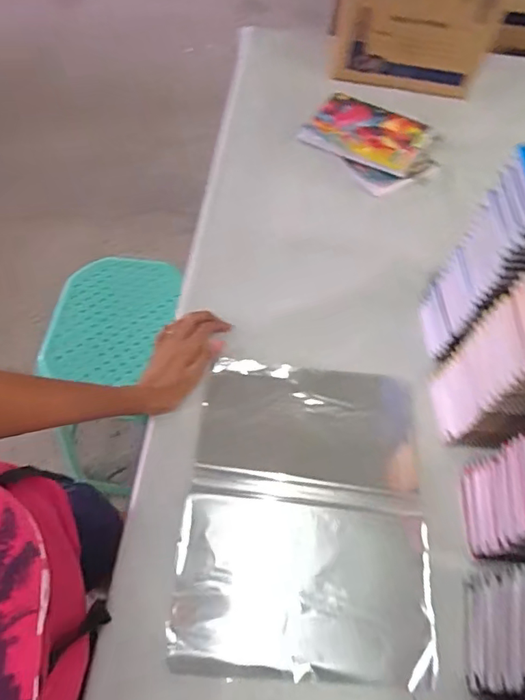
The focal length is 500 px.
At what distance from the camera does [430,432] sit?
61.5 cm

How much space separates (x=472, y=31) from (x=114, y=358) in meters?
0.845

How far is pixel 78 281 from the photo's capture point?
0.958 m

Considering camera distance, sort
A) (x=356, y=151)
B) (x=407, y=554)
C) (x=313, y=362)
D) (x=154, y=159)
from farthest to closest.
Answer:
(x=154, y=159), (x=356, y=151), (x=313, y=362), (x=407, y=554)

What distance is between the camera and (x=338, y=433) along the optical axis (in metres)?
0.618

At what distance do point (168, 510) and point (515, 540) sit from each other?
0.343 meters

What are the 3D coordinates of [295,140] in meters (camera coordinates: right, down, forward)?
(0.056, -0.363, 0.821)

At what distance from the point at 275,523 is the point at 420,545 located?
0.507ft

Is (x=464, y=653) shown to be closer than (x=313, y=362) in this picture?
Yes

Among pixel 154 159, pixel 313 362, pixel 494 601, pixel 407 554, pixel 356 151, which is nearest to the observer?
pixel 494 601

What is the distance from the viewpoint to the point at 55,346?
0.901 metres

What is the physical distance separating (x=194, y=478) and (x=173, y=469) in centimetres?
2.5

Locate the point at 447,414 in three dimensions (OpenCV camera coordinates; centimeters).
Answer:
(22.2, 7.2, 61.8)

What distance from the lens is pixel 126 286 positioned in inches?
38.32

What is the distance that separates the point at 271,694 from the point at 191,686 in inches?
2.89

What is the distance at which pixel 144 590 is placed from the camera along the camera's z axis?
0.520 m

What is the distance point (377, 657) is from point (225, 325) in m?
0.391

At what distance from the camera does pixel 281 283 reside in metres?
0.725

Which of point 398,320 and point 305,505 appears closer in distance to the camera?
point 305,505

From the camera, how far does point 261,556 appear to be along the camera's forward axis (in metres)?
0.550

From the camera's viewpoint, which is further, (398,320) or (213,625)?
(398,320)

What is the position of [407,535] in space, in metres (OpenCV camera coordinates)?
(0.155, 0.192, 0.567)

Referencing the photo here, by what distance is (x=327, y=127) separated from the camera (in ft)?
2.739
